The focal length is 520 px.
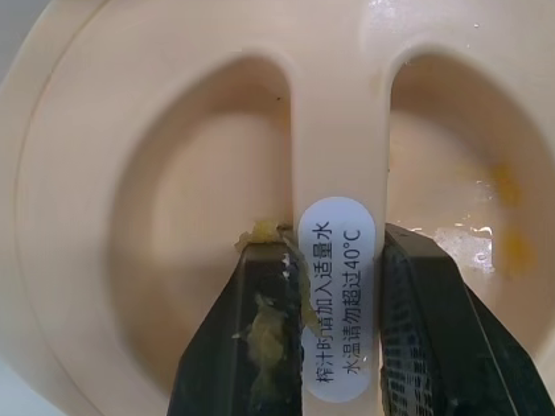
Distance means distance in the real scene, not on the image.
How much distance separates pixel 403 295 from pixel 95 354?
6.2 centimetres

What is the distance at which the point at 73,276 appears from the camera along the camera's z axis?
0.330ft

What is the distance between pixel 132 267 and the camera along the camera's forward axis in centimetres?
10.5

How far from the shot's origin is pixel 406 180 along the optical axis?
10.9 centimetres

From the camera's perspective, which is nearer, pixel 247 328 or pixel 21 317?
pixel 247 328

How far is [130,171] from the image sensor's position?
0.098 meters

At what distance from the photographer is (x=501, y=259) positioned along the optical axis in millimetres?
114

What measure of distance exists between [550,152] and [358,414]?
62 mm

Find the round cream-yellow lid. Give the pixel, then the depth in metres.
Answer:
(190, 81), 0.092 metres

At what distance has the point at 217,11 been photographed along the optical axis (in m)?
0.090

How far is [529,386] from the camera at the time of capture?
6.4cm

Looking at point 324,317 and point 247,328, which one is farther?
point 324,317

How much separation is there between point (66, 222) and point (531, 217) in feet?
0.303

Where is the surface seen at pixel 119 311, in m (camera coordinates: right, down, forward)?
(-0.031, 0.020, 0.104)

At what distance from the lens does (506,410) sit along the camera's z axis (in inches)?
2.39

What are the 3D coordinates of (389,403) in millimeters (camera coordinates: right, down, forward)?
(19, 34, 90)

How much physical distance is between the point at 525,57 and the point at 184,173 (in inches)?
2.72
